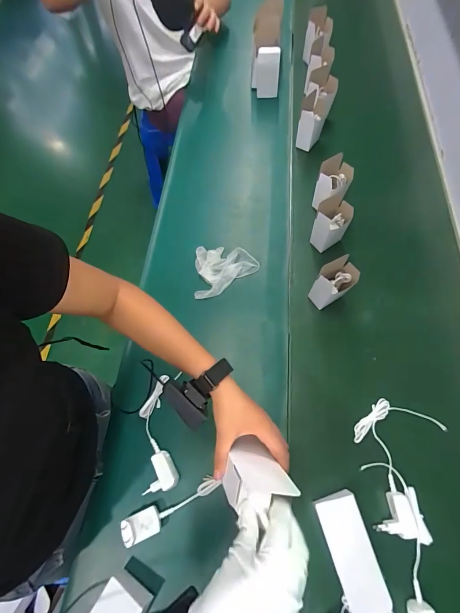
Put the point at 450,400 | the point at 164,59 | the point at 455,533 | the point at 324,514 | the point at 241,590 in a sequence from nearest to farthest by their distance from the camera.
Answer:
1. the point at 241,590
2. the point at 324,514
3. the point at 455,533
4. the point at 450,400
5. the point at 164,59

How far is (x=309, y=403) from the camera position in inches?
26.96

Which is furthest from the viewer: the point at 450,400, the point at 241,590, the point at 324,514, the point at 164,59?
the point at 164,59

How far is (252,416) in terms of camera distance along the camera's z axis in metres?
0.410

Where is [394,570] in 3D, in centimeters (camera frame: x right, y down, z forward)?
(25.5, 40.8, 51.1)

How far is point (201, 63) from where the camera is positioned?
135.9cm

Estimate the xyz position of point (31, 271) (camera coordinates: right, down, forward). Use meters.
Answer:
(-0.186, -0.034, 0.290)

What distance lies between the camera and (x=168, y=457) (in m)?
0.575

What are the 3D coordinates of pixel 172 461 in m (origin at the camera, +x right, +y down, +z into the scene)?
(-0.103, 0.278, 0.581)

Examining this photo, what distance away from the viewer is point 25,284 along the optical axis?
0.955 feet

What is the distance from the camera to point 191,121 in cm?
100.5

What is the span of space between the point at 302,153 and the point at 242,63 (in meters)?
0.764

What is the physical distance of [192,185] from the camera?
97.7 centimetres

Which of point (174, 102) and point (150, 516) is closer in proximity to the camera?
point (150, 516)

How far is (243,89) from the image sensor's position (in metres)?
1.382

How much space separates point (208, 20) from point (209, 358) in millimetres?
1029

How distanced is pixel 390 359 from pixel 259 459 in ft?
1.353

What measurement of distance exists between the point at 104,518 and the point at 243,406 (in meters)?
0.363

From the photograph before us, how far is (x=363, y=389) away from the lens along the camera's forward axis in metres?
0.656

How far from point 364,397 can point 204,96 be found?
129.4cm

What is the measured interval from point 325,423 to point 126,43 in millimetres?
1467

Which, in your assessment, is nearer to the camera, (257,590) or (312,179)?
(257,590)

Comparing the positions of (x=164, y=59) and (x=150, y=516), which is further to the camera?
(x=164, y=59)
